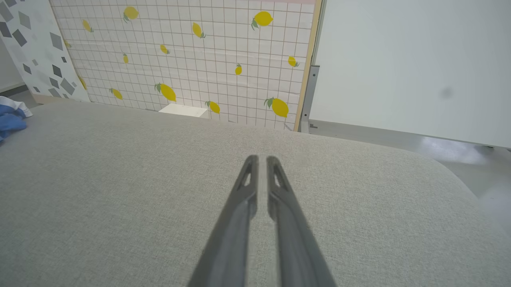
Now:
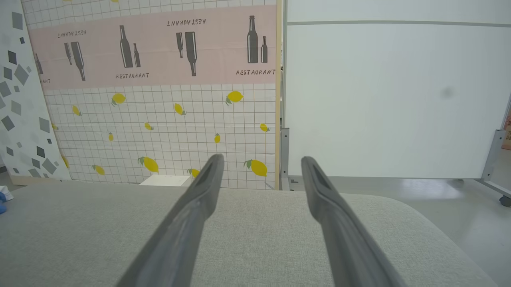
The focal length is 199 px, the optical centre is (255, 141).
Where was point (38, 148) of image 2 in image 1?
[54, 67]
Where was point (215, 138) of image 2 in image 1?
[236, 69]
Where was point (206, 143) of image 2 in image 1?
[226, 75]
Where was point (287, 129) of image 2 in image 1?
[317, 67]
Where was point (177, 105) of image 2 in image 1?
[195, 25]
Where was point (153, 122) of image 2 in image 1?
[169, 45]
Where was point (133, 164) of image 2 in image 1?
[150, 90]
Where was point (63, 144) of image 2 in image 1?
[78, 63]
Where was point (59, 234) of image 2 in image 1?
[80, 154]
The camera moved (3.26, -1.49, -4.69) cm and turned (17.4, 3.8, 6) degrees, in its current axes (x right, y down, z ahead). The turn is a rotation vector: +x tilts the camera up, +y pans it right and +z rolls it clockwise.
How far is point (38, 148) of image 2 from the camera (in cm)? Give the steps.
In image 1: (54, 67)
Lens distortion: too large to triangulate
Depth ≈ 113.2 cm
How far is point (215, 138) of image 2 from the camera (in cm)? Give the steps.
In image 1: (236, 69)
Lens distortion: small
Without the rotation = (236, 69) rotated by (-17.4, -3.8, -6) degrees = (220, 135)
Parallax in x = 220 − 215 = 5 px, too small to triangulate
Depth ≈ 97.7 cm
